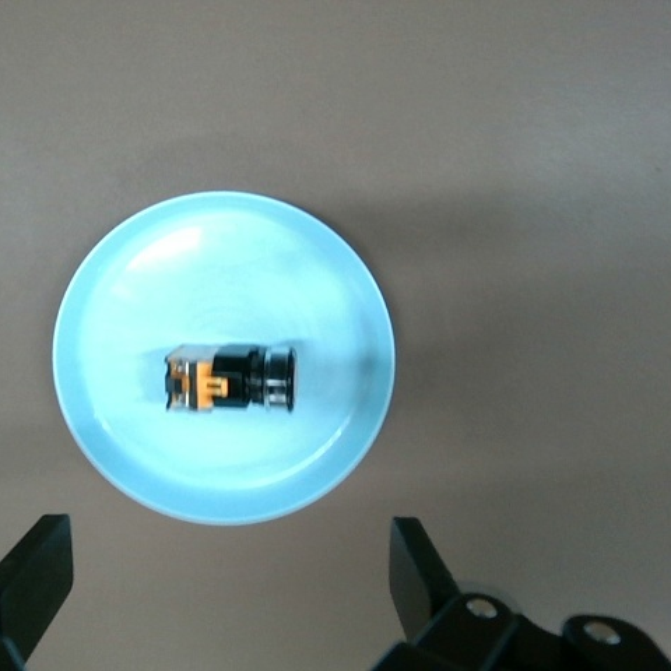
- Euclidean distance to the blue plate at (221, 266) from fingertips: 6.5 inches
